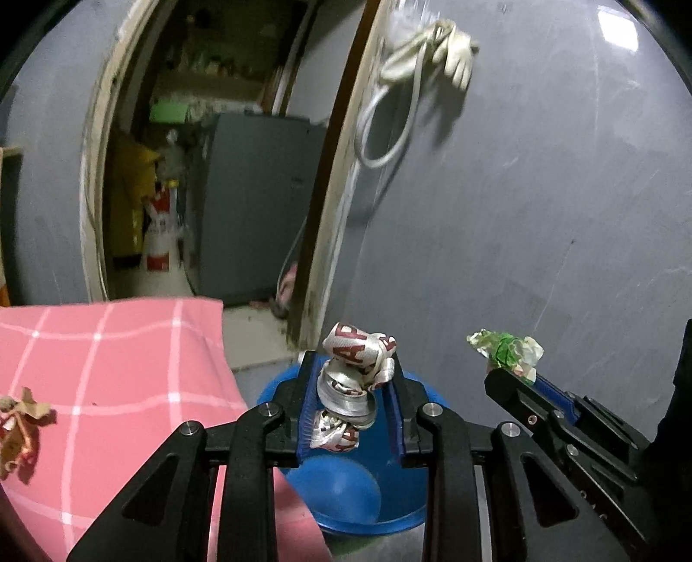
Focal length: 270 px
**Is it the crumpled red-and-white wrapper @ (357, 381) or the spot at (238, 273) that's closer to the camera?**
Looking at the crumpled red-and-white wrapper @ (357, 381) and the spot at (238, 273), what sits nearer the lens is the crumpled red-and-white wrapper @ (357, 381).

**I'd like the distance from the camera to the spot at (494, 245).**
The distance from the camera to the spot at (494, 245) comes out to 21.1 inches.

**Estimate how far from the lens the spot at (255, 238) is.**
Seen from the camera, the spot at (255, 238) lies at a depth of 41.3 inches.

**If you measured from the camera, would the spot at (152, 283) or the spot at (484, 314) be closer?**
Between the spot at (152, 283) and the spot at (484, 314), the one closer to the camera is the spot at (484, 314).

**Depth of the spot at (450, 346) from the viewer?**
The spot at (450, 346) lies at roughly 25.6 inches from the camera.

